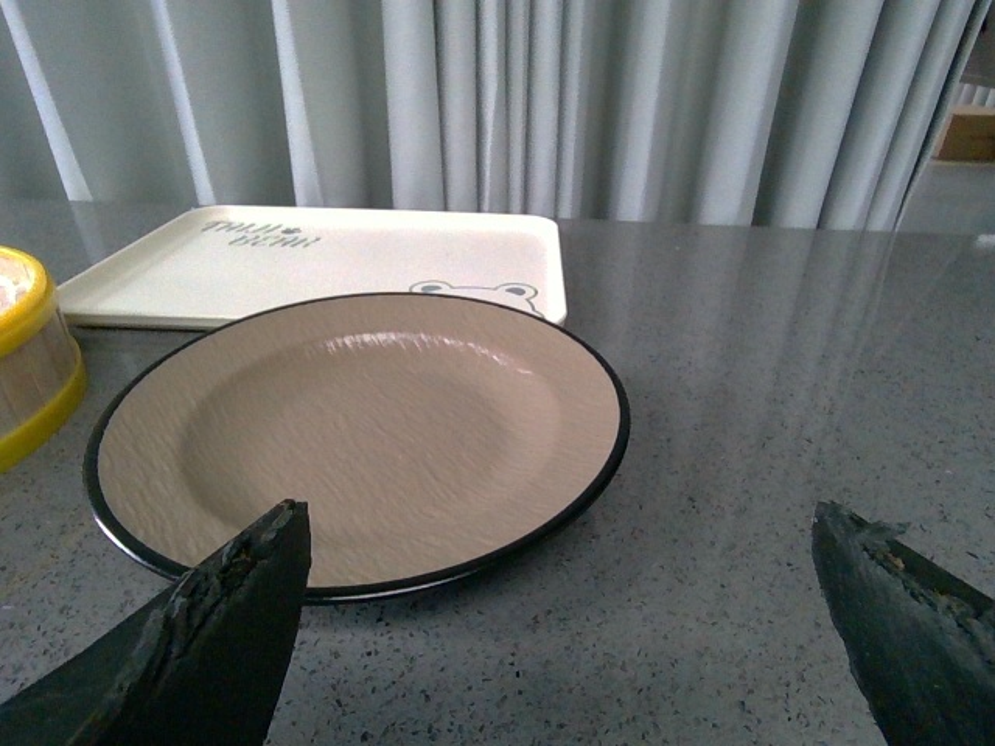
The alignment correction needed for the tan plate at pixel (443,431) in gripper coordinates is 3.5 cm to the left and 10.3 cm down.
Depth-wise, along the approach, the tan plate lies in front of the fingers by 17.4 cm.
